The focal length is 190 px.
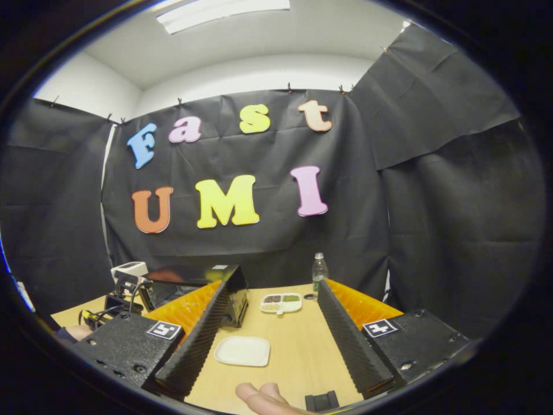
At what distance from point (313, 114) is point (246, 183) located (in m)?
0.689

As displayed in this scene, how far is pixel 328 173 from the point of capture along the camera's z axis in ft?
3.260

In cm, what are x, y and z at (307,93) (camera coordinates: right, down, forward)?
(23.5, -94.7, 107.9)

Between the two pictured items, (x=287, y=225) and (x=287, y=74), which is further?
(x=287, y=74)

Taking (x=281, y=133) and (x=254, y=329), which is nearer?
(x=254, y=329)

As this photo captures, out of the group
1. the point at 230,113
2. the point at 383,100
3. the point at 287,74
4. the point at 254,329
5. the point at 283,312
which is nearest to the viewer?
the point at 254,329

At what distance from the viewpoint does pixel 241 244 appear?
96.7cm

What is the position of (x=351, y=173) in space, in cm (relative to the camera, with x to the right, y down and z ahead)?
(44.8, -23.4, 101.6)

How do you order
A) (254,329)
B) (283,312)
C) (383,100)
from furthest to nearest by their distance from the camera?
(383,100) → (283,312) → (254,329)

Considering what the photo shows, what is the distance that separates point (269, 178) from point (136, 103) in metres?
1.697

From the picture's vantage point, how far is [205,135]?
3.361 ft

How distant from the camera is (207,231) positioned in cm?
97.5

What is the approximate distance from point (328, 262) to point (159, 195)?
1115mm

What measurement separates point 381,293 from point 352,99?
1.599 meters

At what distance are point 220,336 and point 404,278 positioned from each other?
1002 mm

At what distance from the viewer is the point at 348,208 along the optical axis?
0.998m

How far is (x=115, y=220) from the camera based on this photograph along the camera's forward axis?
0.903m

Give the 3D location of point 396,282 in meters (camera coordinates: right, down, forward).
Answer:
(0.761, 0.528, 0.873)

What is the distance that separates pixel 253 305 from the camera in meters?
0.649

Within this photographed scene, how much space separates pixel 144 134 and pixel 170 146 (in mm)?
313

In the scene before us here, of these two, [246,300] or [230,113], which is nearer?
[246,300]

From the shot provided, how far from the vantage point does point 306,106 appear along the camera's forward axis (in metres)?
1.061

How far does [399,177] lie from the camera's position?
83.0cm
